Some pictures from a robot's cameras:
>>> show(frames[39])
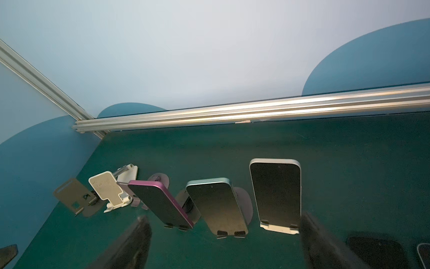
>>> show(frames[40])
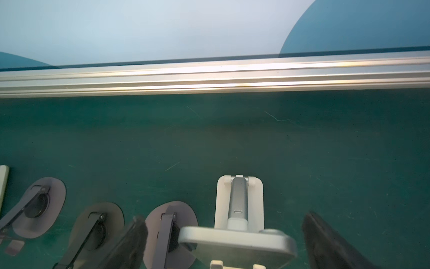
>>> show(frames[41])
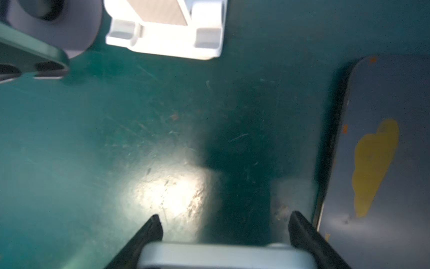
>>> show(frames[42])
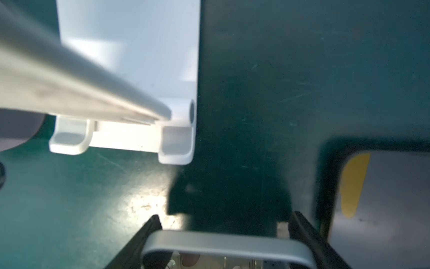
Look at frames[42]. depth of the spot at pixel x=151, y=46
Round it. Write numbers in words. eight centimetres
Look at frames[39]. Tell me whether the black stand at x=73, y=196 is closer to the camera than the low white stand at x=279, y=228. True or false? false
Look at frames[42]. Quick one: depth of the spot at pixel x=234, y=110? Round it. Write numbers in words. nine centimetres
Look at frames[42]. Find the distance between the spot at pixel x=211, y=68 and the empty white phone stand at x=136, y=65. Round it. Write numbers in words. four centimetres
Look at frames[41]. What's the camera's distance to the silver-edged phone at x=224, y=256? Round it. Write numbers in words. seven centimetres
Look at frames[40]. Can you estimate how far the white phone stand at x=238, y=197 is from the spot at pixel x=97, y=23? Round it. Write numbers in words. twenty-nine centimetres
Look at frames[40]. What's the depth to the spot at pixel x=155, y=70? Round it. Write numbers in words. twenty-four centimetres
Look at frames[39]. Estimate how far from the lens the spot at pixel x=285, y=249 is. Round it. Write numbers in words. thirty centimetres
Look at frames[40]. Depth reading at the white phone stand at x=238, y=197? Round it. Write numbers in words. twenty centimetres
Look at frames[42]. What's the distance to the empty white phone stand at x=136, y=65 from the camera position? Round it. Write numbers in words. eight centimetres
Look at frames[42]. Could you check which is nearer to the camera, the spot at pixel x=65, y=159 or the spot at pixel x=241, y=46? the spot at pixel x=241, y=46
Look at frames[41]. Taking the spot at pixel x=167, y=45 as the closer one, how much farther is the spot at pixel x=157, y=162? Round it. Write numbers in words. three centimetres
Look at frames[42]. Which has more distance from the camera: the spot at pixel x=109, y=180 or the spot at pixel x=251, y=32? the spot at pixel x=109, y=180
